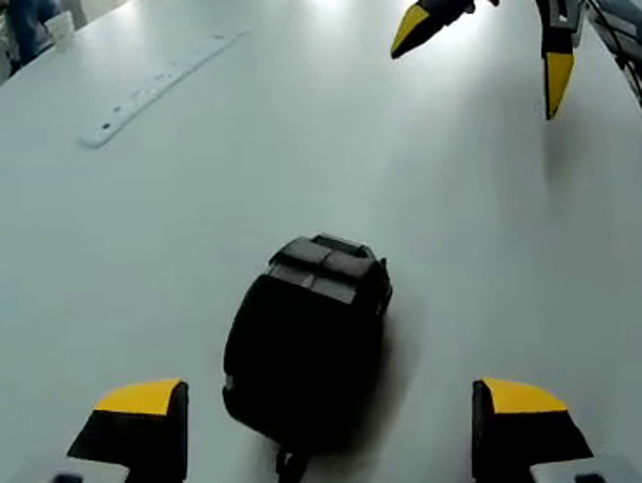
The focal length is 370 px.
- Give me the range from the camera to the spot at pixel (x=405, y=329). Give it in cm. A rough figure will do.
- 20 cm
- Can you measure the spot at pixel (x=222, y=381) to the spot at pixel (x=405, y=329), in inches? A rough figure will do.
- 4 in
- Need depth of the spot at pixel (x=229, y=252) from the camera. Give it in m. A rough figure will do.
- 0.24 m
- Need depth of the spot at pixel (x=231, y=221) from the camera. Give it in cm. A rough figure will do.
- 25 cm
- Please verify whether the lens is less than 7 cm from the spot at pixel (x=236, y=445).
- no
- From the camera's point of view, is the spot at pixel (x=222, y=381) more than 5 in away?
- yes
